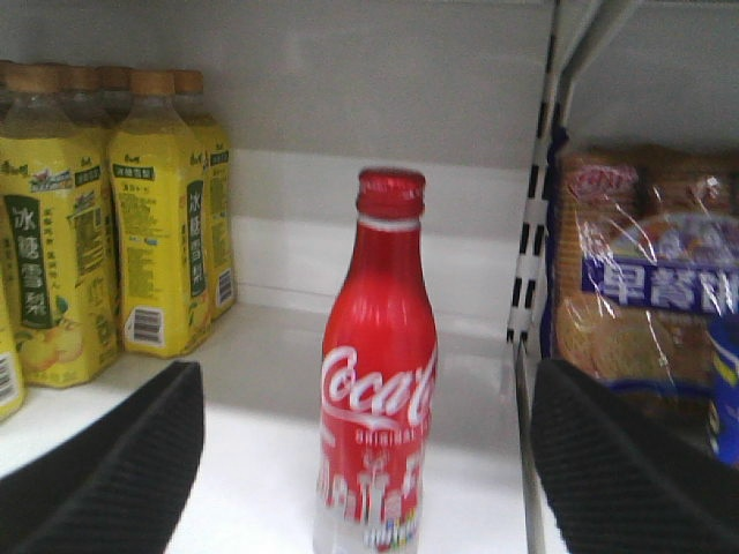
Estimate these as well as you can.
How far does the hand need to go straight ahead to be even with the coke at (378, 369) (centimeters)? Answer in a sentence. Moving straight along its axis, the tool tip reaches the level of the coke at (378, 369) after 10.3 cm.
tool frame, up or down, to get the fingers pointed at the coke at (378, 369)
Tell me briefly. Move the gripper down.
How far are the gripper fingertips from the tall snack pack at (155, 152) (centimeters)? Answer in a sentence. The distance from the fingertips to the tall snack pack at (155, 152) is 34.0 cm.
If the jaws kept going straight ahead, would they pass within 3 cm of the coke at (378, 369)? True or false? false
